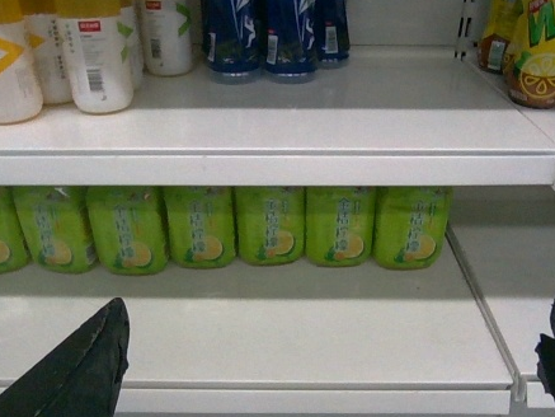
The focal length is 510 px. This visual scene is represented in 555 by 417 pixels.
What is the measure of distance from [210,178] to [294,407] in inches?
11.45

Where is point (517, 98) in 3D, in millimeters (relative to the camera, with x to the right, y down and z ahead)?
(289, -132, 599)

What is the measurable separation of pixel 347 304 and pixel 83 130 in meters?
0.400

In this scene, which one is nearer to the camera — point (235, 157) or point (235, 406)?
point (235, 157)

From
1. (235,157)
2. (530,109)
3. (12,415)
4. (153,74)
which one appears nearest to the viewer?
(12,415)

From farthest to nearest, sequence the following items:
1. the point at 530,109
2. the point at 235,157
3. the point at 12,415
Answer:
the point at 530,109 > the point at 235,157 > the point at 12,415

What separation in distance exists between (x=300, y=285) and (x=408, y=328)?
0.524 feet

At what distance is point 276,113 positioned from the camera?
0.575 m

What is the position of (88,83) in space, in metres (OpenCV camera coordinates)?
(-0.204, -0.135, 0.546)

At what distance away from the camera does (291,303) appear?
0.695m

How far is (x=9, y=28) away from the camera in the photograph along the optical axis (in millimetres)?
504

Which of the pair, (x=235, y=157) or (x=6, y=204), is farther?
(x=6, y=204)

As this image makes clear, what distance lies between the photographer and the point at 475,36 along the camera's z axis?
775mm

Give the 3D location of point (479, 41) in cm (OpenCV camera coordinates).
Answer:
(29.5, -24.4, 72.6)

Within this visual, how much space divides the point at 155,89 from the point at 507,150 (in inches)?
16.73

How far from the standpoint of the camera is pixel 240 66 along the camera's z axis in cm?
66.0

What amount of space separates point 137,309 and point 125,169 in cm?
26.0

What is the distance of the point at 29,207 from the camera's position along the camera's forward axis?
68.8 cm

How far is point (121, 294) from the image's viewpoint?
27.96 inches

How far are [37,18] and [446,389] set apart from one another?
62.1 centimetres

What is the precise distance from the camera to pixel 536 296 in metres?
0.700

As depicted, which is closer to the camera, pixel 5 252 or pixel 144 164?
pixel 144 164

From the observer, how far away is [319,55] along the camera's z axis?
0.713m
